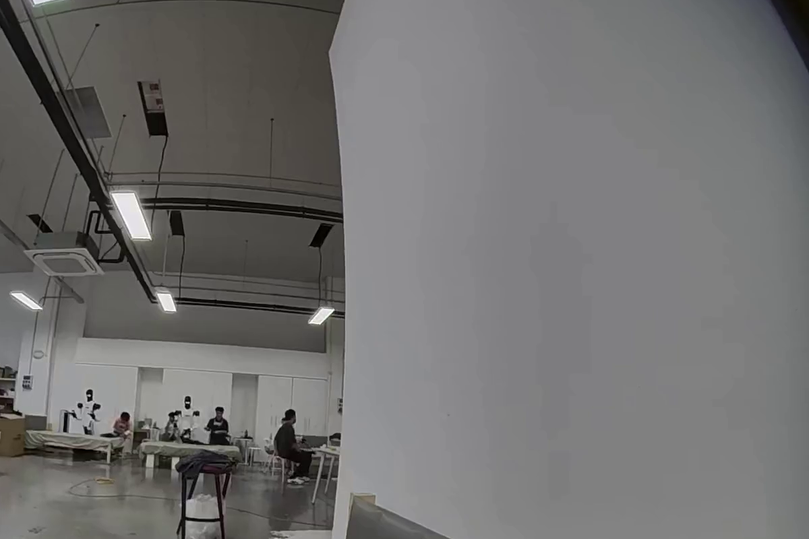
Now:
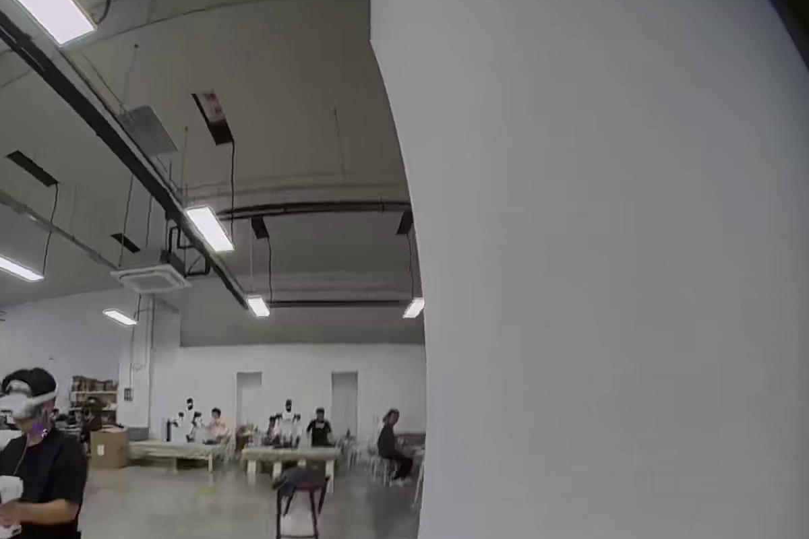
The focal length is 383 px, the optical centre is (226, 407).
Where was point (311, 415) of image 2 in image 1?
[210, 413]
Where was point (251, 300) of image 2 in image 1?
[160, 294]
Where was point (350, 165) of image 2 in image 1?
[276, 172]
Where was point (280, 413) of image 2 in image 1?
[179, 409]
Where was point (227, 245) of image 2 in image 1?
[145, 234]
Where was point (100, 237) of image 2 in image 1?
[17, 216]
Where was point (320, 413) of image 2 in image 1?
[219, 412]
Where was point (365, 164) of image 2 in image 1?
[292, 171]
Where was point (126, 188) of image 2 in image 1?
[52, 168]
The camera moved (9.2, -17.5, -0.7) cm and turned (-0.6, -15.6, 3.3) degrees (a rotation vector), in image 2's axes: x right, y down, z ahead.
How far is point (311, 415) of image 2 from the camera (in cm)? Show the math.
Same point in image 1: (210, 413)
Lens distortion: small
Corrected for the turn = (210, 413) rotated by (0.6, 15.6, -3.3) degrees = (316, 407)
Disparity in y = 407 - 415 = -8 px, too small to triangulate
Depth by eye ≈ 882.0 cm
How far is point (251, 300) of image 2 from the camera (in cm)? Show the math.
Same point in image 1: (160, 294)
Lens distortion: small
Corrected for the turn = (160, 294) rotated by (0.6, 15.6, -3.3) degrees = (258, 292)
Disparity in y = 292 - 300 = -8 px, too small to triangulate
Depth by eye ≈ 780.3 cm
